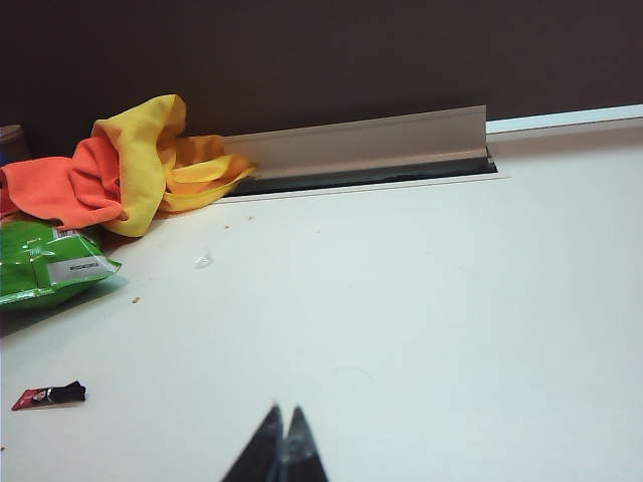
> For the green packet near column 47, row 263, what's the left/right correction for the gripper?
9.8 inches left to line up with the green packet near column 47, row 263.
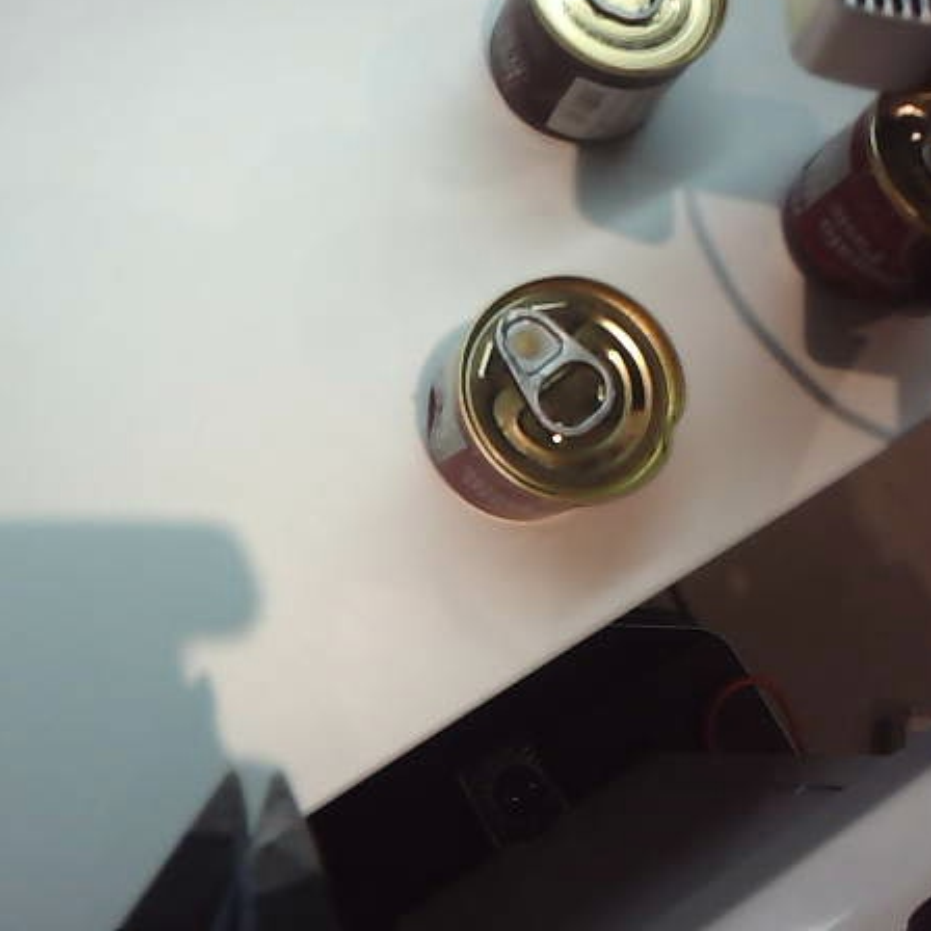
> For the top can near column 632, row 5, what's the left/right correction for the gripper?
3.2 inches right to line up with the top can near column 632, row 5.
